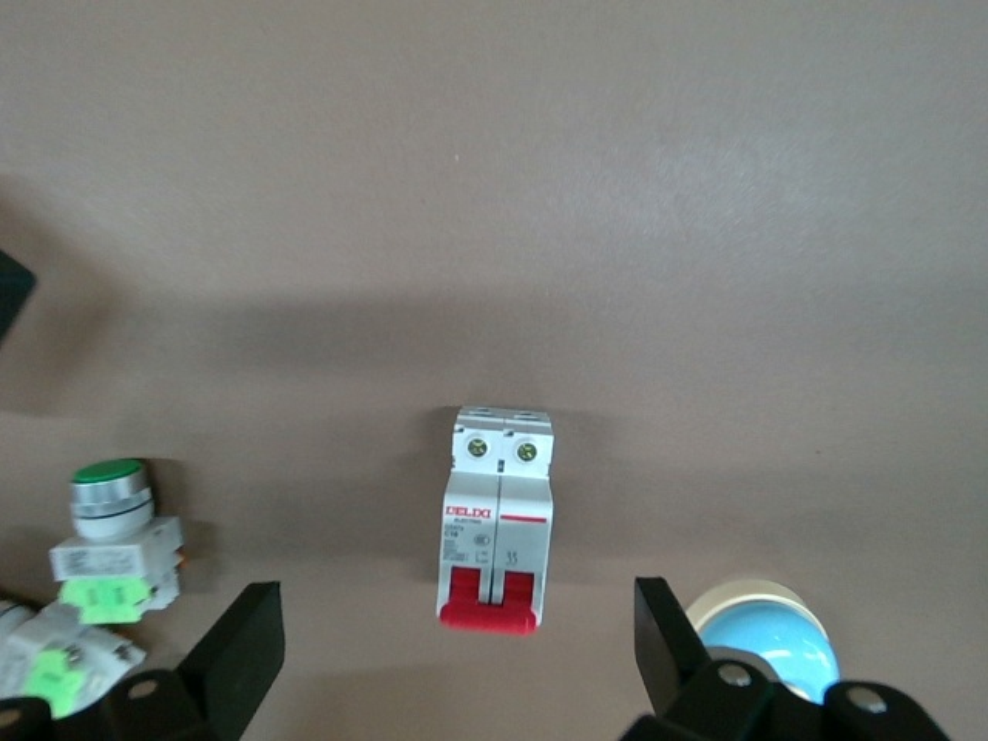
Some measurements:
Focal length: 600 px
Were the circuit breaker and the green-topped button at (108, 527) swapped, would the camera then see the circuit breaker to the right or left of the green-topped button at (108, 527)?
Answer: left
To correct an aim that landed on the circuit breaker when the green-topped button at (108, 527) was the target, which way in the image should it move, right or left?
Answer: left
